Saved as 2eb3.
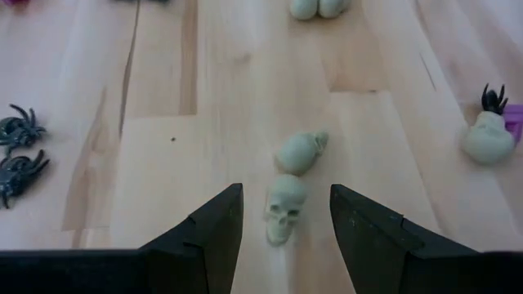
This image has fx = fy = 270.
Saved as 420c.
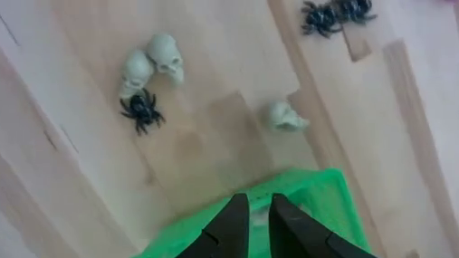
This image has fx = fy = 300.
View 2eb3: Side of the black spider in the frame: left.
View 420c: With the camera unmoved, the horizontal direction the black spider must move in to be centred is right.
